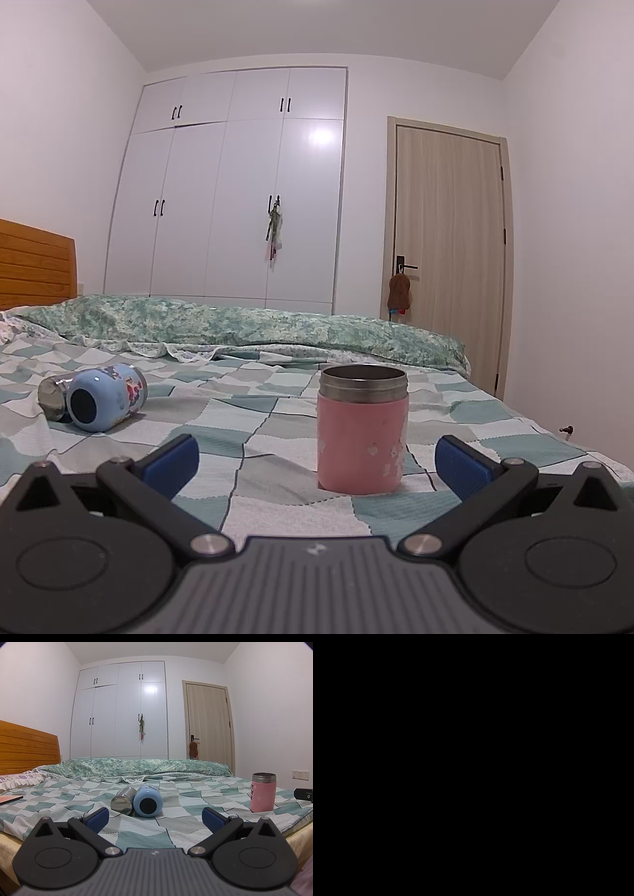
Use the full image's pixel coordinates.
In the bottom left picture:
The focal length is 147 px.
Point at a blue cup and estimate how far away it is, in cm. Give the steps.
Location: (148, 803)
Edge pixels: (141, 816), (155, 788)
Size in the image = √((155 − 141)² + (816 − 788)²) = 31 px
Actual size ≈ 8.4 cm
Distance from the camera = focal length × actual size / size in the image = 147 × 8.4 / 31 = 39.8 cm
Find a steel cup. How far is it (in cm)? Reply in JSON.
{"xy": [123, 804], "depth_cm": 38.2}
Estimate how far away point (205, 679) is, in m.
2.205
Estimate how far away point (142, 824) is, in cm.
30.4
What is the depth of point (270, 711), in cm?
132.8
